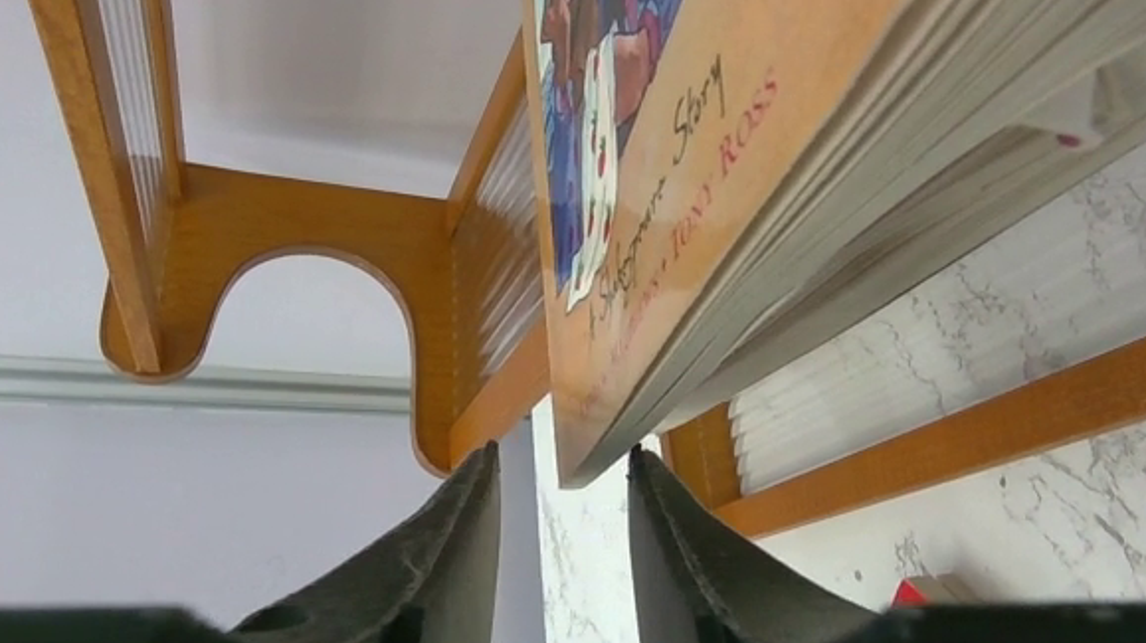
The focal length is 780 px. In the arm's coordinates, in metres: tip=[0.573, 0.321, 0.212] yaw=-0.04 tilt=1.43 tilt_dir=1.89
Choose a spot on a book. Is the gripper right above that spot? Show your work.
Book: at (782, 74)
Going straight down, the gripper lands at: (572, 465)
Gap right in the picture ≈ 0.087 m
Gap up in the picture ≈ 0.024 m
Picture right, in the arm's axes = (cos(yaw), sin(yaw)) = (cos(-0.04), sin(-0.04)) = (0.999, -0.040)
Picture up, in the arm's axes = (-sin(yaw), cos(yaw)) = (0.040, 0.999)
Move = gap right · picture right + gap up · picture up = 0.087 · (0.999, -0.040) + 0.024 · (0.040, 0.999) = (0.088, 0.020) m
New position = tip + move = (0.573, 0.321) + (0.088, 0.020) = (0.661, 0.341) m
Length of the move = √(0.088² + 0.020²) = 0.090 m
Lined up (within 0.02 m)? 0.090 ≥ 0.02, so no
